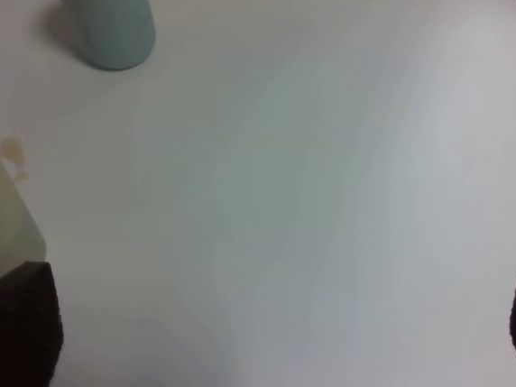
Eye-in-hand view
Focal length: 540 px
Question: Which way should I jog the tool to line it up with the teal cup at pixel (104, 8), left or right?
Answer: left

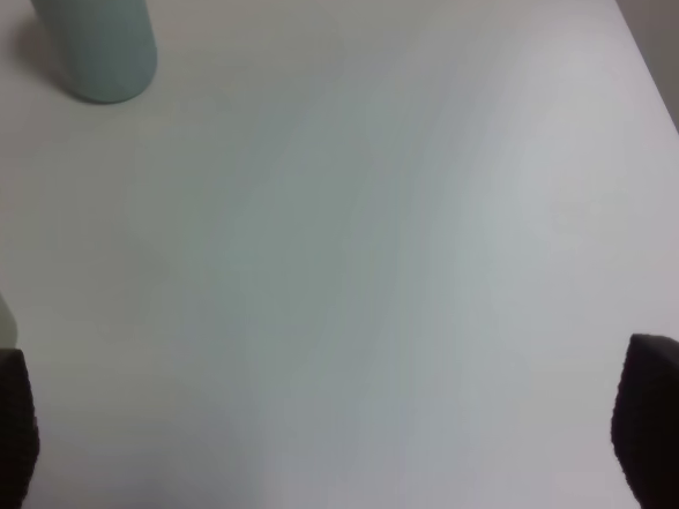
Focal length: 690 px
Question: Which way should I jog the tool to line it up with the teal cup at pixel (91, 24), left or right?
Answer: left

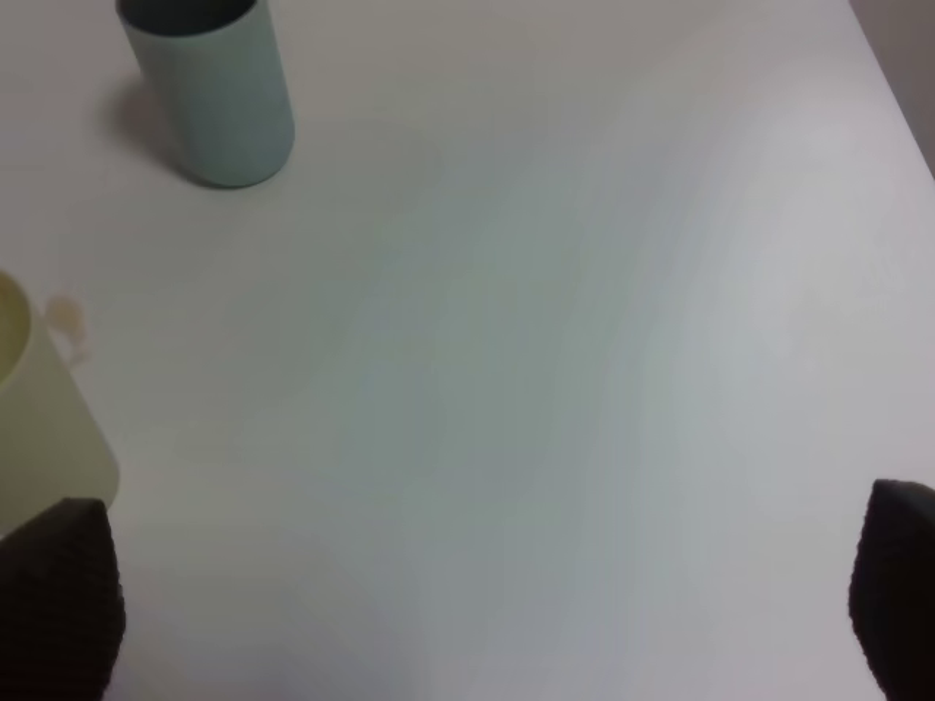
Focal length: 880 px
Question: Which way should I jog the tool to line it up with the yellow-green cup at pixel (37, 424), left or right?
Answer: left

